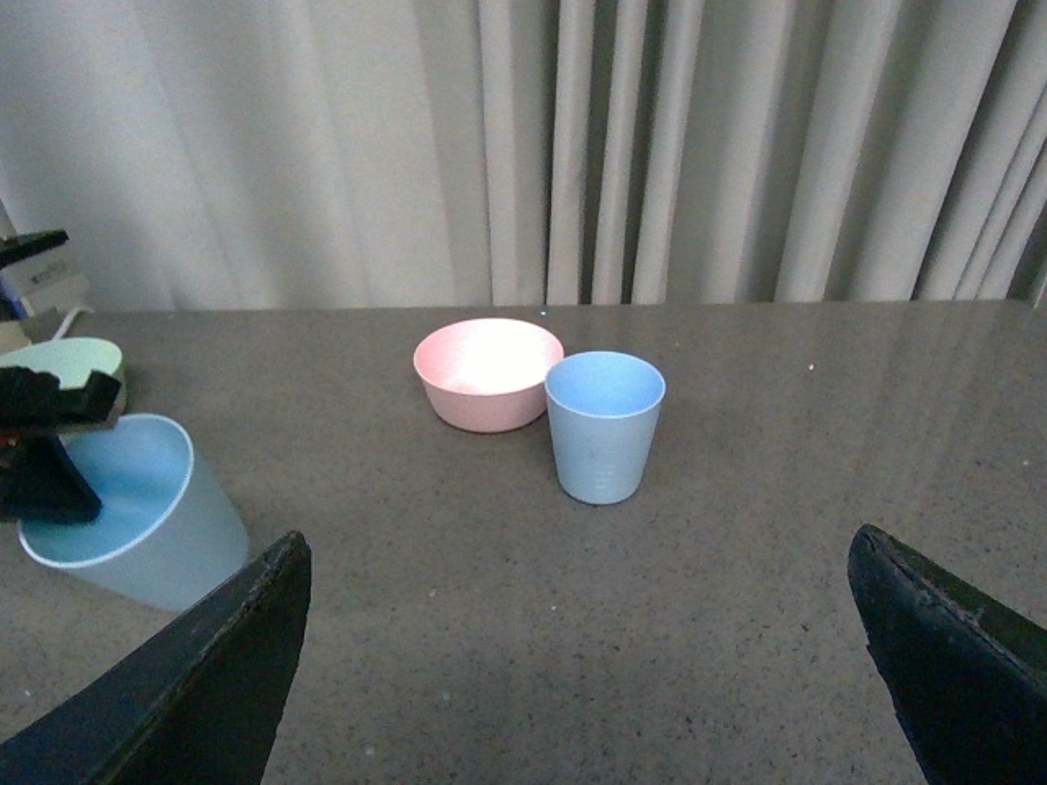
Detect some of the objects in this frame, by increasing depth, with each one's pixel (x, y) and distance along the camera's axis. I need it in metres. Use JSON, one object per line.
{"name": "light green bowl", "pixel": [72, 360], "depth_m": 0.576}
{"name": "pink bowl", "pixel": [478, 375], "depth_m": 0.577}
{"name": "white curtain", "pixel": [190, 154], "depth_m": 0.622}

